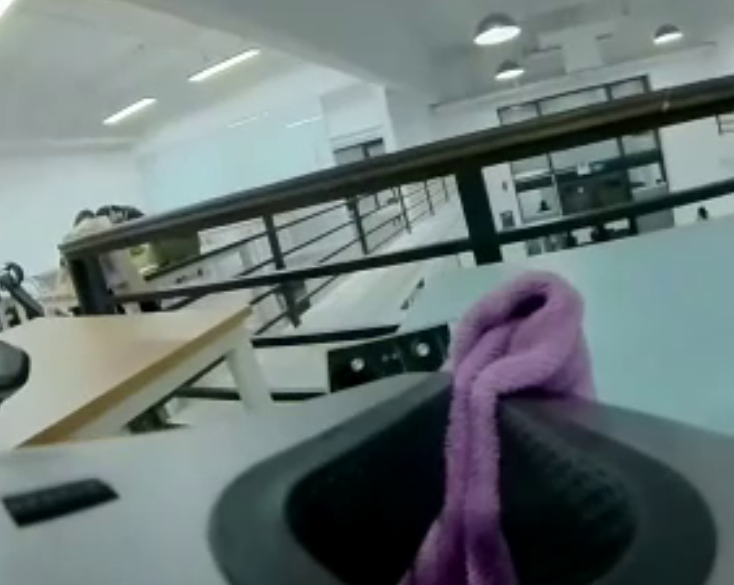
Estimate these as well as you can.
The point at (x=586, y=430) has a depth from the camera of 76 mm.
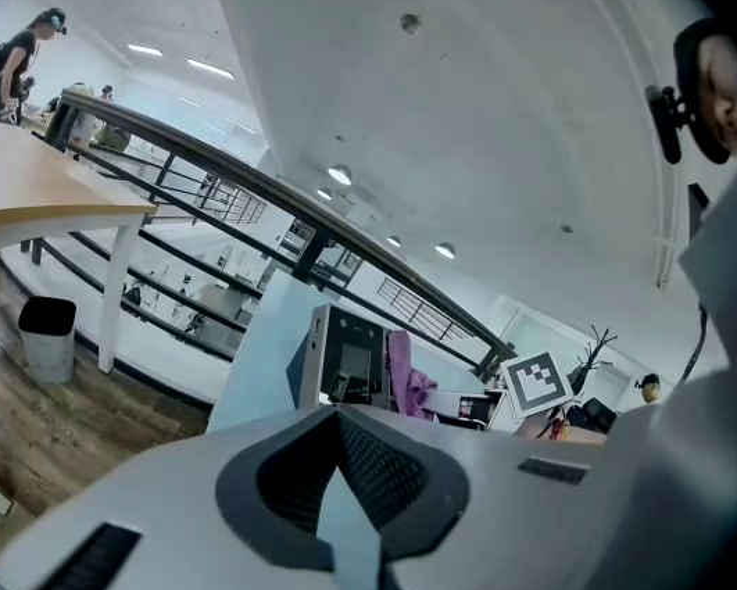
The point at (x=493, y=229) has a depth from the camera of 3976 mm.
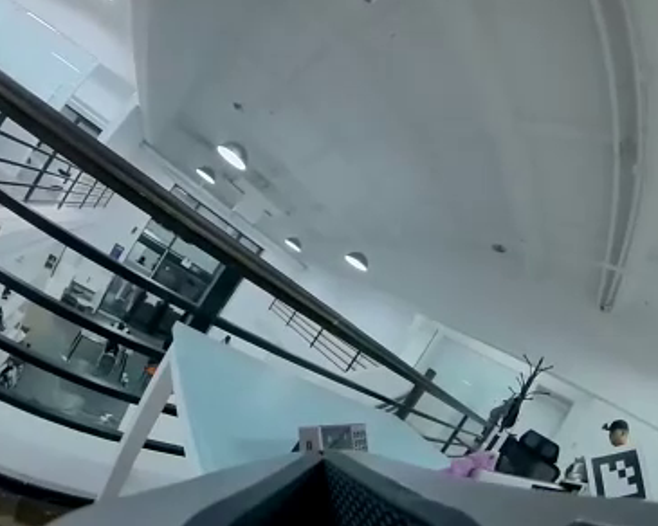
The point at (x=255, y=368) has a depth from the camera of 741 mm.
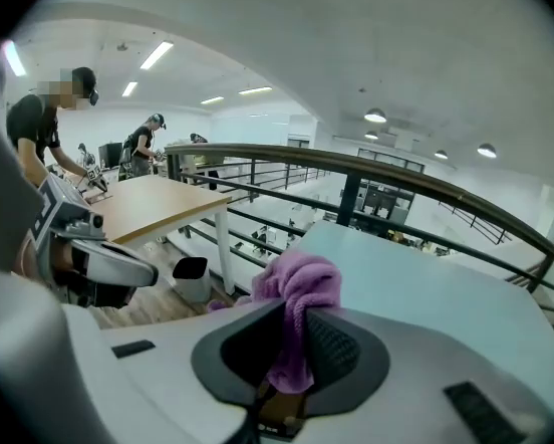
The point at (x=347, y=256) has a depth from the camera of 393 mm.
